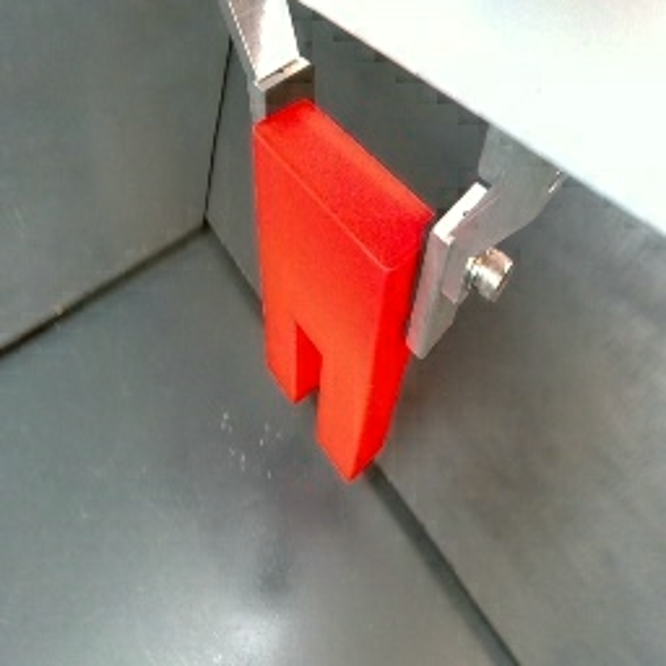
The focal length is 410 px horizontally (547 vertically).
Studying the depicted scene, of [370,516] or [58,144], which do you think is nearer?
[370,516]

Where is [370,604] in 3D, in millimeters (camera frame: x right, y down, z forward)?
(22, 99, 200)

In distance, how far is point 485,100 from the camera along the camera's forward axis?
0.241 feet

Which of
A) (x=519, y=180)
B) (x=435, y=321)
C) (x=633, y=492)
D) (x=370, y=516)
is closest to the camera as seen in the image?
(x=519, y=180)

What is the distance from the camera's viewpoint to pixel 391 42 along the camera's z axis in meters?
0.084

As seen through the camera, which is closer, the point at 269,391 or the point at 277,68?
the point at 277,68

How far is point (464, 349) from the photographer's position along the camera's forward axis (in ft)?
0.659

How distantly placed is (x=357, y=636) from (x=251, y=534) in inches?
2.54

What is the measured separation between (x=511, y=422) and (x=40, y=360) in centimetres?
27.2

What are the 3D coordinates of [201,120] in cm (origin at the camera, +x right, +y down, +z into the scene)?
(-8.9, -11.6, 29.2)

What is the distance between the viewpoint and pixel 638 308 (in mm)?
168

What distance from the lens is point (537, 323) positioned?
0.186 meters

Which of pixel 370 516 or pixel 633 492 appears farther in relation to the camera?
pixel 370 516

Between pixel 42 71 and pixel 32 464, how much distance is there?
17.4 cm

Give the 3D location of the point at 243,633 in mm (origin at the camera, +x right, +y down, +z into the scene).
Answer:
(-39, 106, 191)

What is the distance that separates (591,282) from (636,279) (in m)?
0.016

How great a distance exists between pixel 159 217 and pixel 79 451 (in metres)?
0.127

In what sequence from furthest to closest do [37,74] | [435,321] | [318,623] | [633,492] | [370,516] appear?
[37,74], [370,516], [318,623], [633,492], [435,321]

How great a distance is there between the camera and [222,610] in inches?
7.68

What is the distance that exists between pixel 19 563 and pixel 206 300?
0.148 meters

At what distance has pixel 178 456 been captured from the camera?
0.228 m

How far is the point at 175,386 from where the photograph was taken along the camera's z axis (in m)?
0.249

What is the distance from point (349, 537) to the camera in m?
0.214
